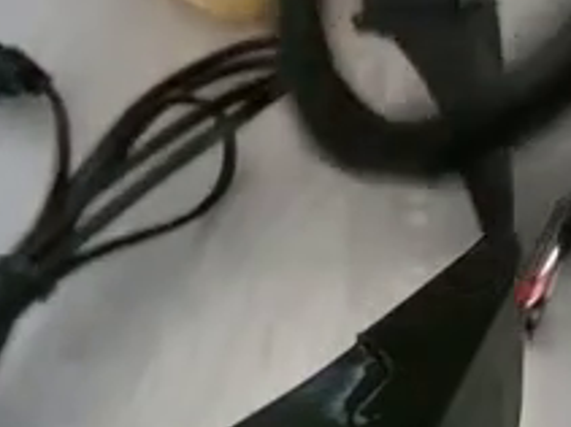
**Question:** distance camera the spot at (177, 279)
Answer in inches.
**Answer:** 10.8 in

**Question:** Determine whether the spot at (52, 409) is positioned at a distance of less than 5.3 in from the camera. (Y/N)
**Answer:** N

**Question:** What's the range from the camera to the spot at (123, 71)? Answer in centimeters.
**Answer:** 33.9 cm

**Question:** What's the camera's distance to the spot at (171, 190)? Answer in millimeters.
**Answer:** 293 mm

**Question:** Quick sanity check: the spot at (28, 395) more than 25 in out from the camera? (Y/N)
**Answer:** N

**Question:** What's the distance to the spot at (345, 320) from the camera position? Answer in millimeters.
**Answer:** 247 mm

